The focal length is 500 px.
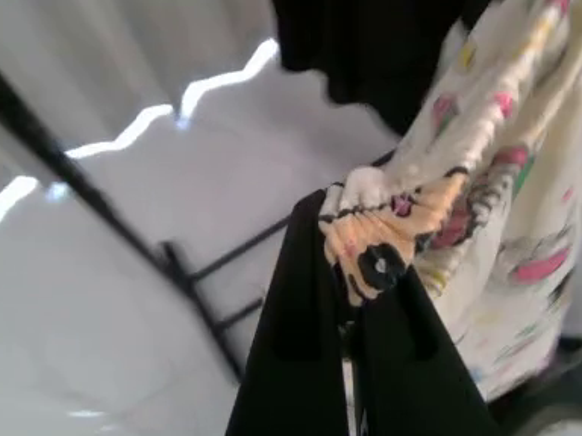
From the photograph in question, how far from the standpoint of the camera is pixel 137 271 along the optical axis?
4.023ft

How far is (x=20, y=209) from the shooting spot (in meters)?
1.340

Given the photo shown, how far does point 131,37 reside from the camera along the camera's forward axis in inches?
47.91

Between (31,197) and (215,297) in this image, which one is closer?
(215,297)

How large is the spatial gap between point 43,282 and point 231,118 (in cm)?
65.8

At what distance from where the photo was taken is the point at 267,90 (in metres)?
1.441

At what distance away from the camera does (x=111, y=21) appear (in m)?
1.168

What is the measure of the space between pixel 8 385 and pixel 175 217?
550 millimetres

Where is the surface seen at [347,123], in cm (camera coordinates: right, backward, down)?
(15.7, -136.6, -26.2)

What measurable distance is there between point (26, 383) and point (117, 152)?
0.640 metres

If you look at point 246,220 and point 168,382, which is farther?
point 246,220

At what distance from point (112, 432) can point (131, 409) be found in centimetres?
5.8

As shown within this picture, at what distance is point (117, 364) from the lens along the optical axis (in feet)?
3.708

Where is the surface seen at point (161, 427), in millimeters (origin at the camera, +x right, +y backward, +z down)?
(-280, -1061, 454)

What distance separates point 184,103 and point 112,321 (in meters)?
0.641

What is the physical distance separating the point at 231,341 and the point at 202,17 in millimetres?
833

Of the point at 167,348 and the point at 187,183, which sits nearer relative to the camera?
the point at 167,348

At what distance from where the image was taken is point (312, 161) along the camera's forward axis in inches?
52.14

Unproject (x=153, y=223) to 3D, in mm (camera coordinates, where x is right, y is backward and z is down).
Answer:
(-357, -1288, 14)

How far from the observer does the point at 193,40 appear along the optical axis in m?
1.336

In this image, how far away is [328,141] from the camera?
1.345m
